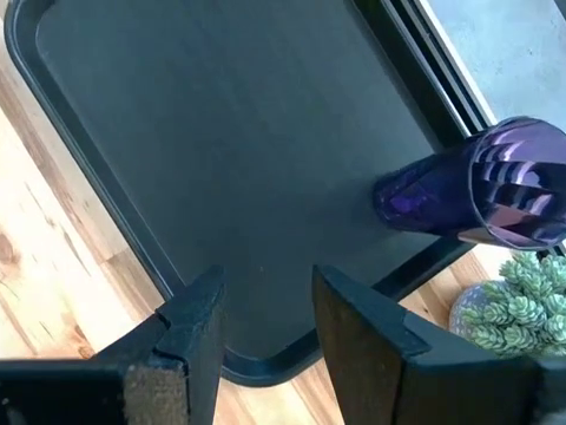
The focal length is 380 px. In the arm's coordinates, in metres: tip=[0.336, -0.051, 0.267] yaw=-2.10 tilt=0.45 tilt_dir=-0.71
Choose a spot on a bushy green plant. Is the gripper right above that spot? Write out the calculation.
Bushy green plant: at (525, 308)
Going straight down, the gripper lands at: (225, 253)
Error right in the image: about 0.232 m
Error up in the image: about -0.043 m
Image right, in the arm's axes = (cos(yaw), sin(yaw)) = (cos(-2.10), sin(-2.10)) = (-0.505, -0.863)
Image up, in the arm's axes = (-sin(yaw), cos(yaw)) = (0.863, -0.505)
Move = error right * image right + error up * image up = 0.232 * (-0.505, -0.863) + (-0.043) * (0.863, -0.505) = (-0.154, -0.179) m
Goal = tip + move = (0.336, -0.051) + (-0.154, -0.179) = (0.182, -0.230) m
Length of the move = sqrt((-0.154)^2 + (-0.179)^2) = 0.236 m
Lined up (within 0.02 m)? 0.236 >= 0.02, so no
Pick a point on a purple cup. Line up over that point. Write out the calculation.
Purple cup: at (485, 188)
Going straight down, the gripper lands at: (225, 253)
Error right in the image: about 0.223 m
Error up in the image: about 0.058 m
Image right, in the arm's axes = (cos(yaw), sin(yaw)) = (cos(-2.10), sin(-2.10)) = (-0.505, -0.863)
Image up, in the arm's axes = (-sin(yaw), cos(yaw)) = (0.863, -0.505)
Move = error right * image right + error up * image up = 0.223 * (-0.505, -0.863) + 0.058 * (0.863, -0.505) = (-0.063, -0.222) m
Goal = tip + move = (0.336, -0.051) + (-0.063, -0.222) = (0.273, -0.273) m
Length of the move = sqrt((-0.063)^2 + (-0.222)^2) = 0.231 m
Lined up before the move (within 0.02 m)? 0.231 >= 0.02, so no
